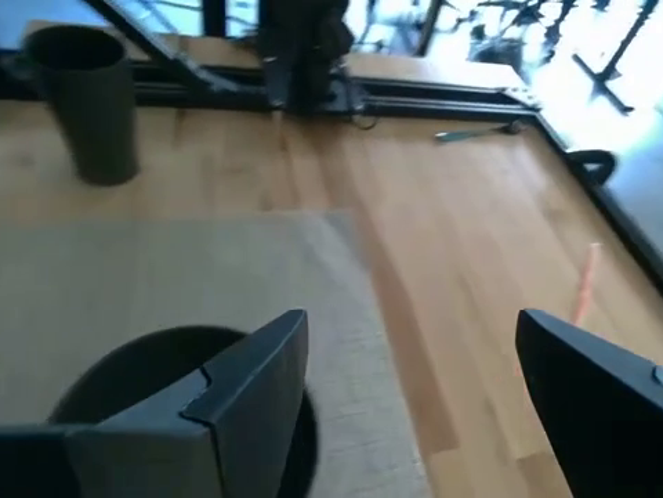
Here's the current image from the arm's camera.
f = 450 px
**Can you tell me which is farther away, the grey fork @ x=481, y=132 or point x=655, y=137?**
Point x=655, y=137 sits farther back.

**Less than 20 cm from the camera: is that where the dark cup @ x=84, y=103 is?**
no

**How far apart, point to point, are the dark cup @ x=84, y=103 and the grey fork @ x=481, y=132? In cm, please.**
That's roughly 52.3 cm.

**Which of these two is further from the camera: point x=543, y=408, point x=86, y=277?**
Point x=86, y=277 lies farther out.

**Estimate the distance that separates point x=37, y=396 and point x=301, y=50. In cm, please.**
Roughly 45.8 cm in a straight line.

